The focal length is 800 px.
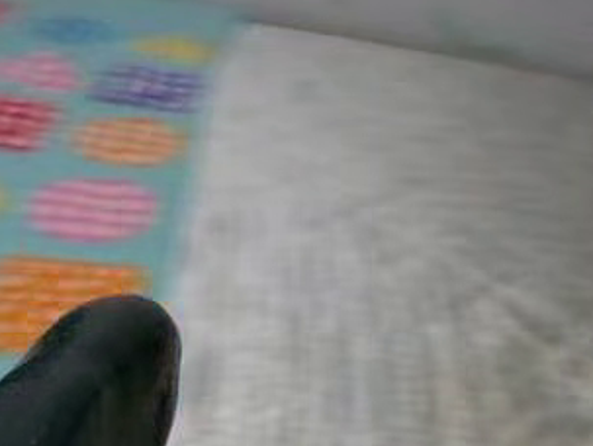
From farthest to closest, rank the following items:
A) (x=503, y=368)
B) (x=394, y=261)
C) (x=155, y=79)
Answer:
(x=155, y=79) > (x=394, y=261) > (x=503, y=368)

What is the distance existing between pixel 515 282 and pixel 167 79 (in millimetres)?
591

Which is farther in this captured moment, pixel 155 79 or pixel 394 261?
pixel 155 79

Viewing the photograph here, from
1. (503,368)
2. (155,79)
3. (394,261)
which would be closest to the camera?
(503,368)

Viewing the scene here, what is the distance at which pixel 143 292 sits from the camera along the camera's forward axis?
74.1 cm

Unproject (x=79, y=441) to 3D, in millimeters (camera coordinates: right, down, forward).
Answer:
(-19, 19, 71)

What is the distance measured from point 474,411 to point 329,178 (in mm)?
406

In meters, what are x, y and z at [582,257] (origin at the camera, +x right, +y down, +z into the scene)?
(0.337, 0.040, 0.909)

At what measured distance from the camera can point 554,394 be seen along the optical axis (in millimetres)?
688

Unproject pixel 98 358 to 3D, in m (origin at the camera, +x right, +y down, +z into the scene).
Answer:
(-0.020, 0.014, 0.082)

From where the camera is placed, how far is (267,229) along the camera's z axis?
0.866 m

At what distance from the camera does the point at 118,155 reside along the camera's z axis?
0.959 meters

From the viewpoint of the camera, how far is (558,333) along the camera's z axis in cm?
77.0

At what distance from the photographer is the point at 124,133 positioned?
100.3cm

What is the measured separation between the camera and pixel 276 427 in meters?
0.615

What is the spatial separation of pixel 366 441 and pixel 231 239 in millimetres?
300

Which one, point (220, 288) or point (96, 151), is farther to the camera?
point (96, 151)

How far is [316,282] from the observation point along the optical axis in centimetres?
79.3

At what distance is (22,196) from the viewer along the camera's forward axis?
856 mm

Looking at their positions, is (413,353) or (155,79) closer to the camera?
(413,353)

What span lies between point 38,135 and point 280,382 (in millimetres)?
478

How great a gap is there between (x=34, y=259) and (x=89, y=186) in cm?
14.5

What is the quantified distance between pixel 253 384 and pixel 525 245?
0.413 metres
